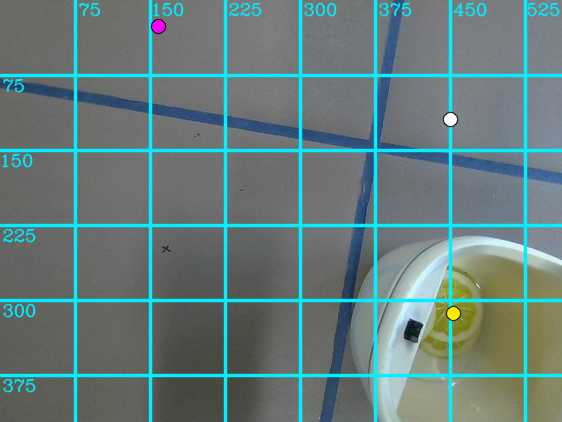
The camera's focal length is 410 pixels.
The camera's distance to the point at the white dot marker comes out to thirty-seven centimetres.
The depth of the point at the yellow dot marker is thirty-five centimetres.
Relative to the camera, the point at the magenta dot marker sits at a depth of thirty-eight centimetres.
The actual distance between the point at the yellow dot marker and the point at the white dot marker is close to seventeen centimetres.
